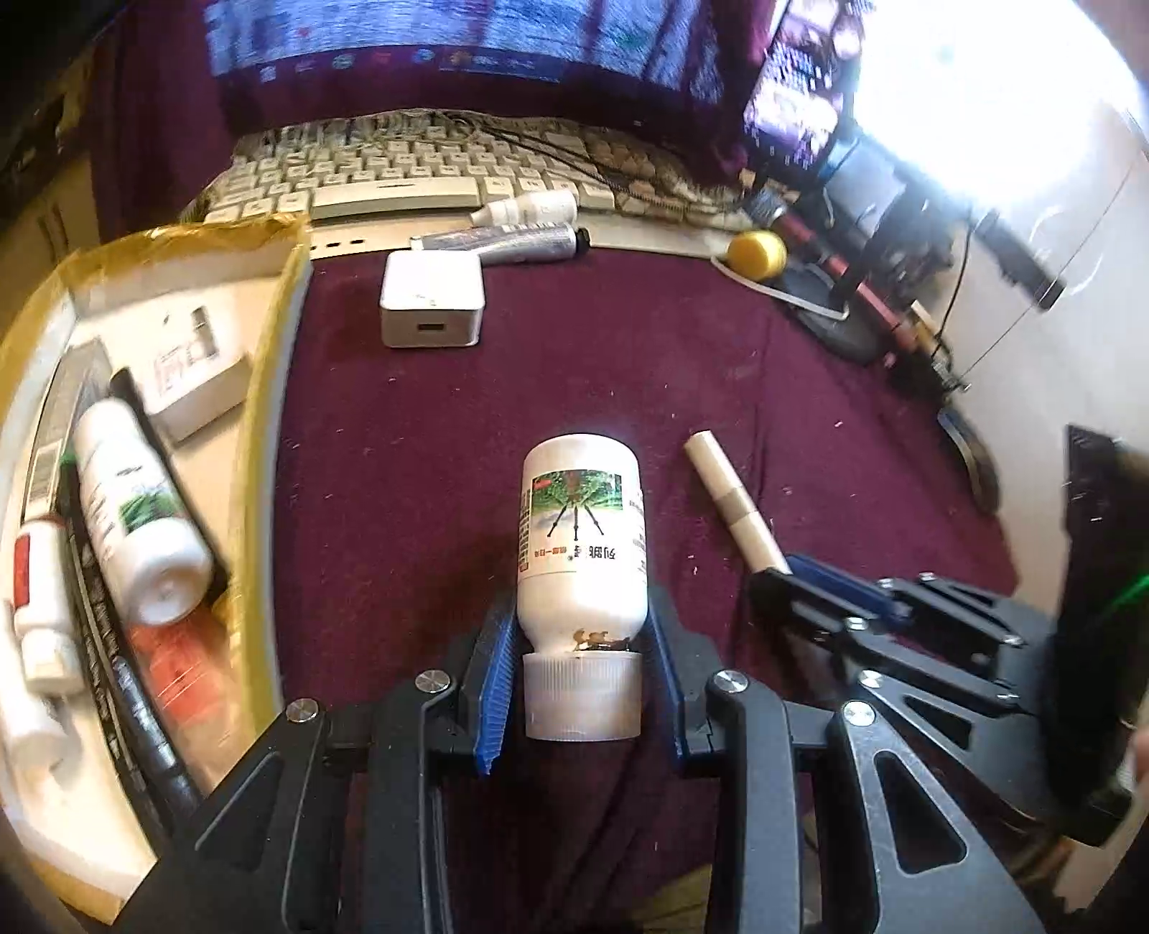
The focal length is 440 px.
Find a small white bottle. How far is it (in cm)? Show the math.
Position in the image: (580, 510)
Edges: (518, 587), (646, 587)
Span in pixels = 646 - 518 = 128 px
True span ≈ 3.2 cm
Distance from the camera = focal length × true span / span in pixels = 440 × 3.2 / 128 = 11.0 cm
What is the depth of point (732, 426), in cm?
21.5
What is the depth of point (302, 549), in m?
0.130
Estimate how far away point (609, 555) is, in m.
0.104
